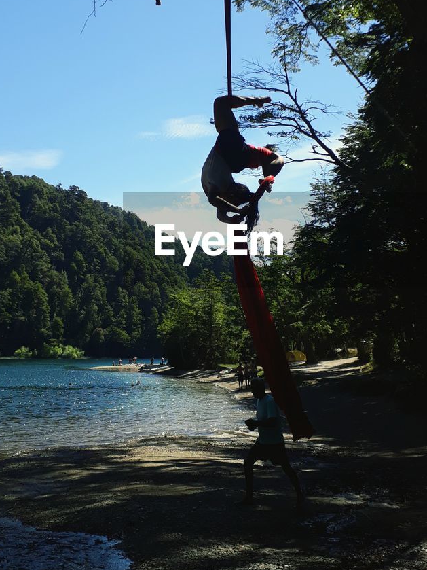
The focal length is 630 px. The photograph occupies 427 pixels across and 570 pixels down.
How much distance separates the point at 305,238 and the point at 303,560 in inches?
749

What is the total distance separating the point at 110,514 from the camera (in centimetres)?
1016

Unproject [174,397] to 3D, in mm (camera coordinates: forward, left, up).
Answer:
(45000, 2708, -7867)

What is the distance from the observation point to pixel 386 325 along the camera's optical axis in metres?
8.31

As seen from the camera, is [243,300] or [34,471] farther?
[34,471]

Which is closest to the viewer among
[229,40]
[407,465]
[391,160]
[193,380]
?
[229,40]

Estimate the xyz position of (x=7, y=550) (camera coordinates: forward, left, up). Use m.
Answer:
(8.51, 2.69, -3.44)

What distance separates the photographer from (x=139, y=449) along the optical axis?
19066 mm

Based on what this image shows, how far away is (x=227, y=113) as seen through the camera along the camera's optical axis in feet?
15.6

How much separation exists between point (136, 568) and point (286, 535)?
2.16 metres

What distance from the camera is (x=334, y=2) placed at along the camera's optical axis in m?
15.6

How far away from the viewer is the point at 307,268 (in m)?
27.0

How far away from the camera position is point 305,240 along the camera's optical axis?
84.2 ft

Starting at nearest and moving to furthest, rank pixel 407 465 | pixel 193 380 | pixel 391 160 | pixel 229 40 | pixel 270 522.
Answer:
pixel 229 40
pixel 270 522
pixel 407 465
pixel 391 160
pixel 193 380

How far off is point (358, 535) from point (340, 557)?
111cm

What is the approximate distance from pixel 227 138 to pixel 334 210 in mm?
17186

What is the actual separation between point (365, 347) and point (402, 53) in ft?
105

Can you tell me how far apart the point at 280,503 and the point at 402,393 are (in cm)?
1521

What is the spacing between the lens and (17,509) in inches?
437

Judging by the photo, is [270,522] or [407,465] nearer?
[270,522]

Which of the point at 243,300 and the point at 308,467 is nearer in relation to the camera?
the point at 243,300

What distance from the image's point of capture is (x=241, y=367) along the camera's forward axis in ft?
169

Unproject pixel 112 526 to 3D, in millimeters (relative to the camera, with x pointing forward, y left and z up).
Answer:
(9467, 1469, -3502)
